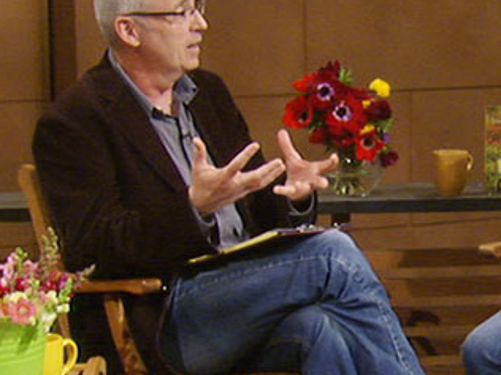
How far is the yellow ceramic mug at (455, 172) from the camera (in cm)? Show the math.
Opposite edges: (452, 148), (452, 196)
Real size ≈ 13.8 cm
Apparent size = 196 - 148 = 48 px
Focal length ≈ 1520 px
Depth = focal length · real size / apparent size = 1520 · 13.8 / 48 = 437.0 cm
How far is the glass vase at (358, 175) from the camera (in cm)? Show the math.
Opposite edges: (329, 178), (382, 177)
Real size ≈ 14.9 cm
Apparent size = √((382 - 329)² + (178 - 177)²) = 53 px
Depth = focal length · real size / apparent size = 1520 · 14.9 / 53 = 427.3 cm
